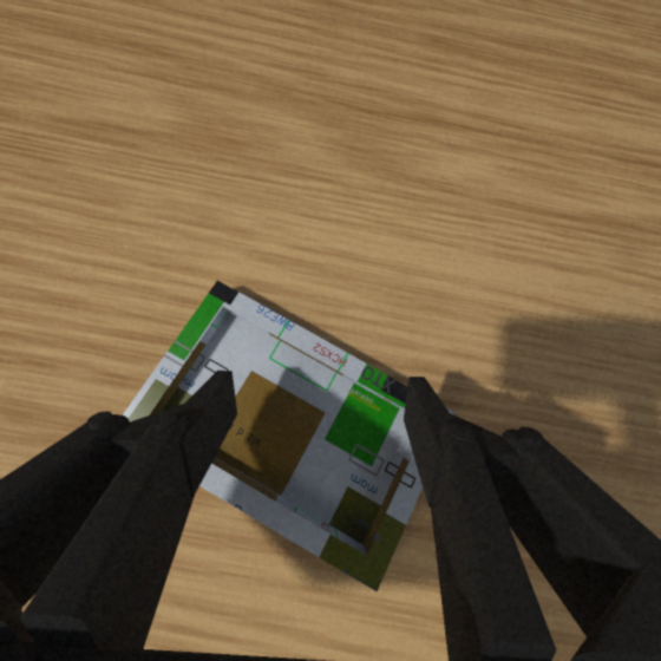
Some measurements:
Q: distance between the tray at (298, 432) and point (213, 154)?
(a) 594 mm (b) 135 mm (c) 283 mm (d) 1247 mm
(b) 135 mm
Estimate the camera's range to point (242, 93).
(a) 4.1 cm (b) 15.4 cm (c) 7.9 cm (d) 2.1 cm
(b) 15.4 cm
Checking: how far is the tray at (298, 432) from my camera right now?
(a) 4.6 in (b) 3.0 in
(a) 4.6 in
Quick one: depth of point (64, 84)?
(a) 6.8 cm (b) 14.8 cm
(b) 14.8 cm
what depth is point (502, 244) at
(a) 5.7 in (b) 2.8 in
(a) 5.7 in
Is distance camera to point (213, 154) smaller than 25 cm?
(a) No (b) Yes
(b) Yes
